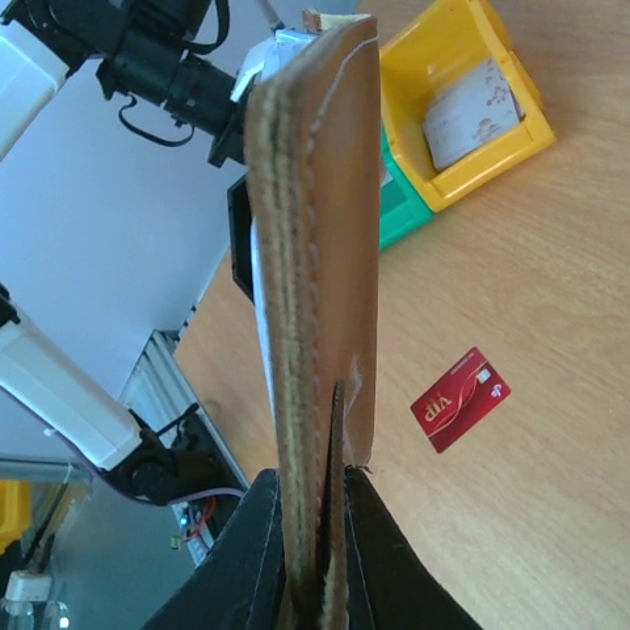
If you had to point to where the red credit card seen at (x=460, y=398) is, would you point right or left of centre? right
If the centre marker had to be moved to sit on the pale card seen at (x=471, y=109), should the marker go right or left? right
